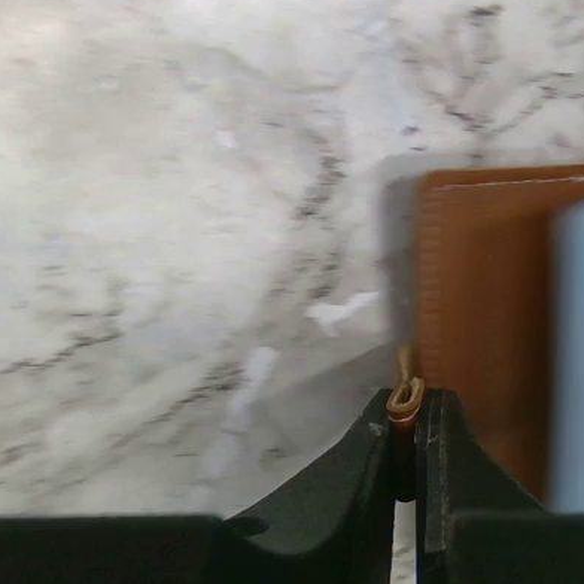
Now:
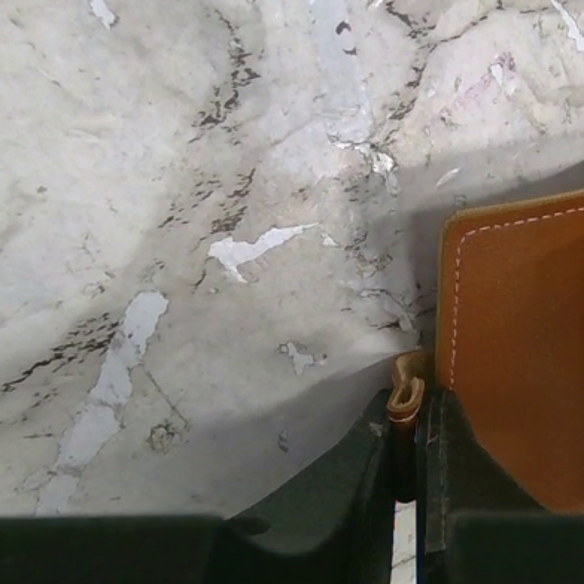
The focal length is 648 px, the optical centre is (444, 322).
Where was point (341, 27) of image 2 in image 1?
[409, 130]
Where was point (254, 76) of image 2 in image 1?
[342, 177]
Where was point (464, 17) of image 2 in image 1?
[514, 108]
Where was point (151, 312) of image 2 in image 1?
[264, 361]
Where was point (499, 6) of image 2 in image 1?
[550, 96]
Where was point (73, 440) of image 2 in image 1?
[210, 459]
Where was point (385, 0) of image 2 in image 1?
[446, 105]
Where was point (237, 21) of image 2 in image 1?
[328, 137]
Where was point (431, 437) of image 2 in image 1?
on the gripper
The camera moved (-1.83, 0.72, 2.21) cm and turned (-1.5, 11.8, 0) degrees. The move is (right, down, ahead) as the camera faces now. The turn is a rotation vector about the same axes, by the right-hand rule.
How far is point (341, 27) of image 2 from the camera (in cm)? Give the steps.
In image 1: (409, 130)
Lens distortion: small
Corrected for the turn = (409, 130) rotated by (1.5, -11.8, 0) degrees = (271, 105)
Shift in y = 105 - 27 = 78 px
Pixels from centre = 105 - 322 = -217 px
Depth = (focal length × move down - pixels from centre × move ahead) / shift = (648 × 0.72 - (-217) × 2.21) / 78 = (466.56 - (-479.57)) / 78 = 946.13 / 78 = 12.1 cm
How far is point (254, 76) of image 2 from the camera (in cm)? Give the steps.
In image 1: (342, 177)
Lens distortion: small
Corrected for the turn = (342, 177) rotated by (1.5, -11.8, 0) degrees = (197, 150)
Shift in y = 150 - 76 = 74 px
Pixels from centre = 150 - 322 = -172 px
Depth = (focal length × move down - pixels from centre × move ahead) / shift = (648 × 0.72 - (-172) × 2.21) / 74 = (466.56 - (-380.12)) / 74 = 846.68 / 74 = 11.4 cm
